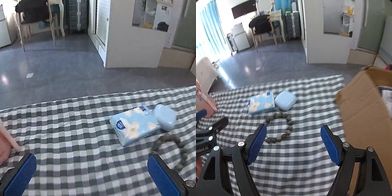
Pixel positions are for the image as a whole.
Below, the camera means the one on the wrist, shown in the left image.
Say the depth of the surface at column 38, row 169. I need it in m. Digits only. 0.158
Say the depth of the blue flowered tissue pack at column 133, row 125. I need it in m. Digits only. 0.200
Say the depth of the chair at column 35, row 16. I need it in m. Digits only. 1.285
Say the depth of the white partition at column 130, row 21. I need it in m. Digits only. 0.965
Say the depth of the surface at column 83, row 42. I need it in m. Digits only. 1.744
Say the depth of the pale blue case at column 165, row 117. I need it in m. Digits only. 0.218
